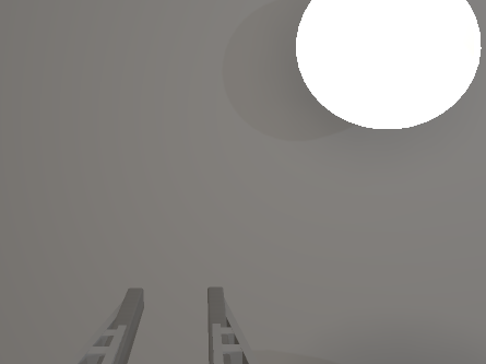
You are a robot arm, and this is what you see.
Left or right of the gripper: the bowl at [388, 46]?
right
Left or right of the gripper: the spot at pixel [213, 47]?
right
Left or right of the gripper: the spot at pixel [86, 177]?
left
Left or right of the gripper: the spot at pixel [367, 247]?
right
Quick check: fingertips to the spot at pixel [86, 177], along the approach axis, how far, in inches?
4.9 inches
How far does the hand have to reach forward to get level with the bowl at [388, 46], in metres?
0.109 metres
